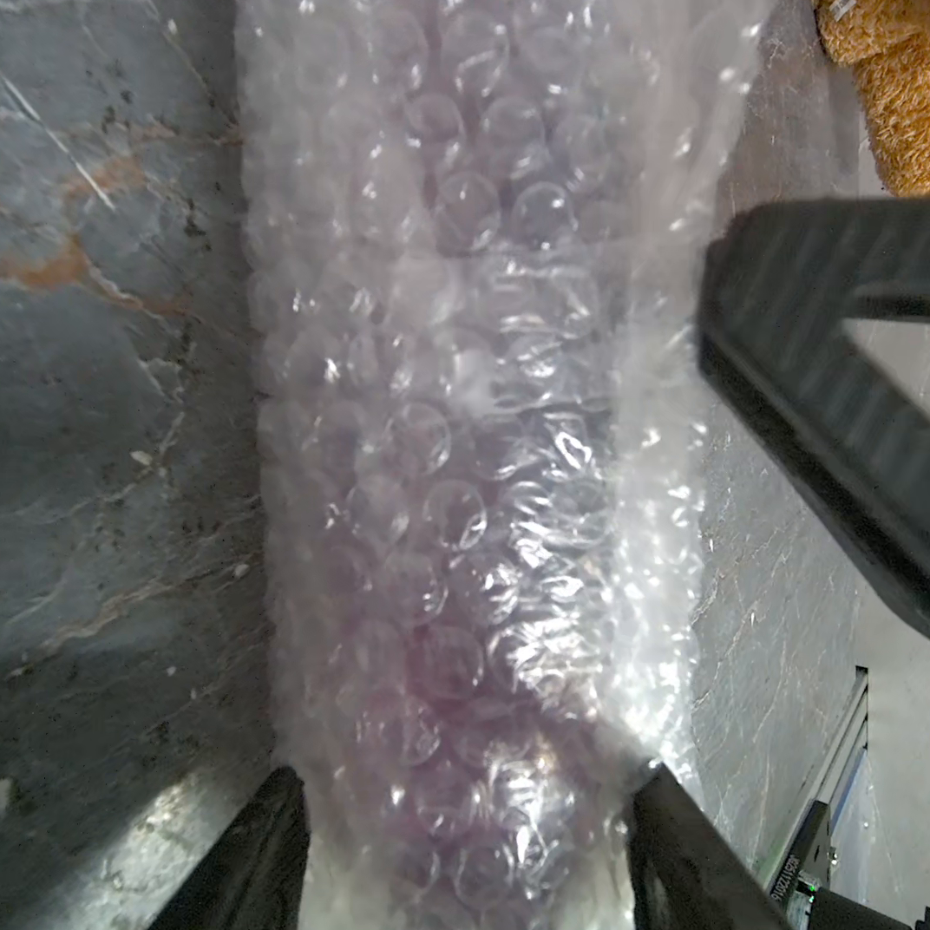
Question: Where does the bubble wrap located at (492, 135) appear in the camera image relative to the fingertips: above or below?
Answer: above

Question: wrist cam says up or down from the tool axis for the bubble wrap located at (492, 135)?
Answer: up

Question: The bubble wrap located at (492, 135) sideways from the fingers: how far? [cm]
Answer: right by 0.4 centimetres

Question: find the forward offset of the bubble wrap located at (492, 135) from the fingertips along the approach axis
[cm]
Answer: approximately 2.1 centimetres

